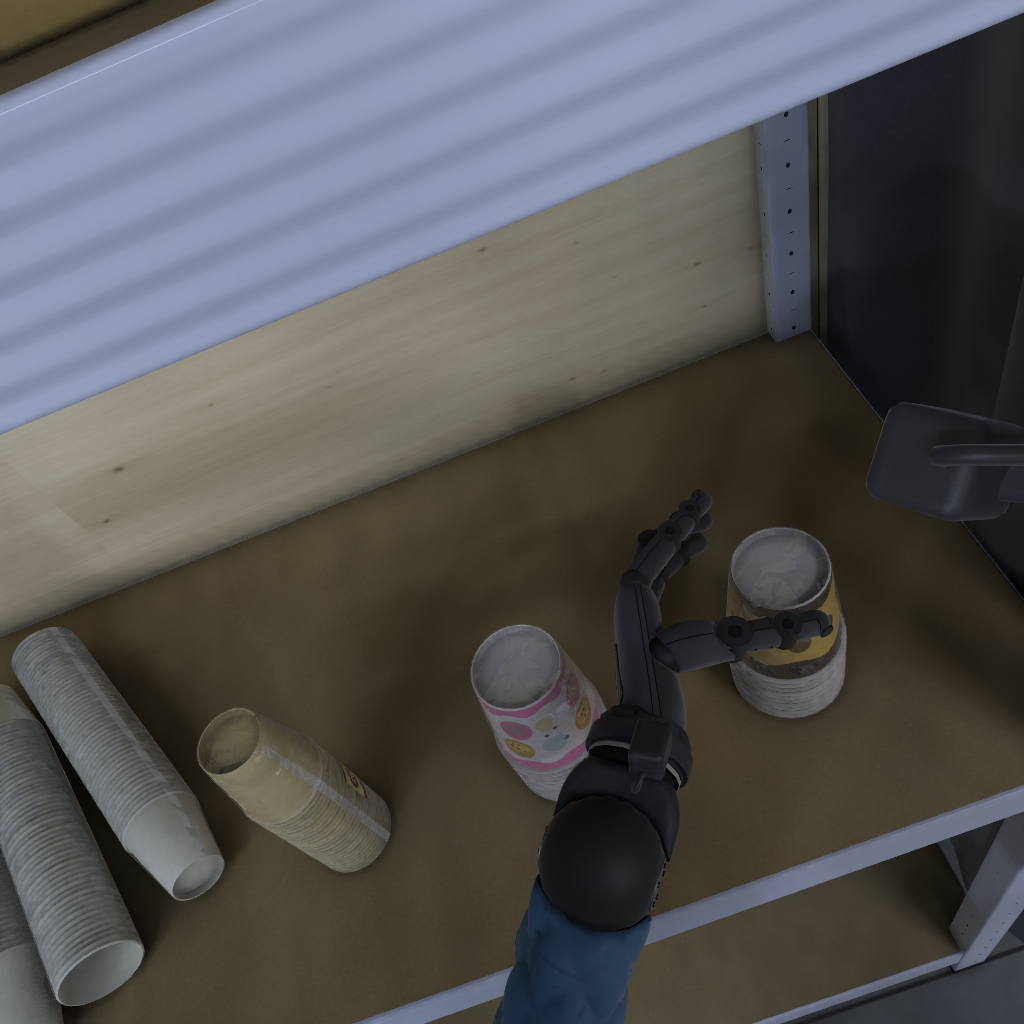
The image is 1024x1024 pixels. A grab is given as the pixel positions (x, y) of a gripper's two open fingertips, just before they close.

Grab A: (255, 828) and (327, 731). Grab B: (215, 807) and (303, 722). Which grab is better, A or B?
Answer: B

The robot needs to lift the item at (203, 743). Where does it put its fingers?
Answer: [[222, 809], [293, 716]]

